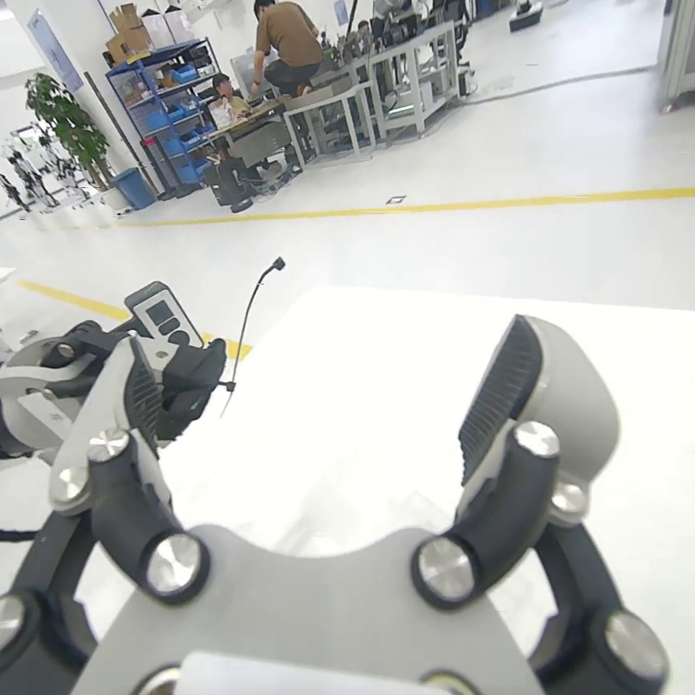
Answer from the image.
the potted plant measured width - 51 centimetres
